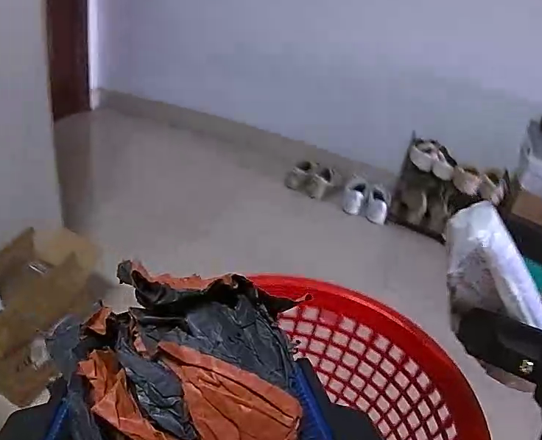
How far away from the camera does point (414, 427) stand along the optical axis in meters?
0.25

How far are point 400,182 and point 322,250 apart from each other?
1.363 feet

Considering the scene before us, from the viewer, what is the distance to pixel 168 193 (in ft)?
5.17

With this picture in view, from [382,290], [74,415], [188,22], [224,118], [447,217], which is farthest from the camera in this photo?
[224,118]

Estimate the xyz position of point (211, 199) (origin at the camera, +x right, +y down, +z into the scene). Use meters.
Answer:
(-0.206, -0.074, 1.586)

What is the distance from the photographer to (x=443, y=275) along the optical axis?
1.45 m

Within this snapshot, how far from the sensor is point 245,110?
1934 mm

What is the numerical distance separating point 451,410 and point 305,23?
5.432 ft

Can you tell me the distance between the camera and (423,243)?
1.58 metres

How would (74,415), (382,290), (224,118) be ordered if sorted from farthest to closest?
(224,118) → (382,290) → (74,415)

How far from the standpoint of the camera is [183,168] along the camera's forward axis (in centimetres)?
174.6

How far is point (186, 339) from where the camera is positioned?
9.9 centimetres

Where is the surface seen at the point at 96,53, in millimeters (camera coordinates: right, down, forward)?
(-830, -851, 2038)

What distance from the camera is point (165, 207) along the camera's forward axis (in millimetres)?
1503

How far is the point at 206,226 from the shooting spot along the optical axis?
4.759ft

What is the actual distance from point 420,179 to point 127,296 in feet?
3.46

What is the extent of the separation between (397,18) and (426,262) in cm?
86.8

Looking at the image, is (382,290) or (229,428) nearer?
(229,428)

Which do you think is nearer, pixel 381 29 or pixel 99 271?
pixel 99 271

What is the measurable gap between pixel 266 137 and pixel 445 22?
90.2cm

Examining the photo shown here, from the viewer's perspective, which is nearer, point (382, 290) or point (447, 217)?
point (382, 290)

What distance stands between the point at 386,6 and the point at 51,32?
4.595 feet

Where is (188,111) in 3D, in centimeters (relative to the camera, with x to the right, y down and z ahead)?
(-36.3, -50.2, 202.2)
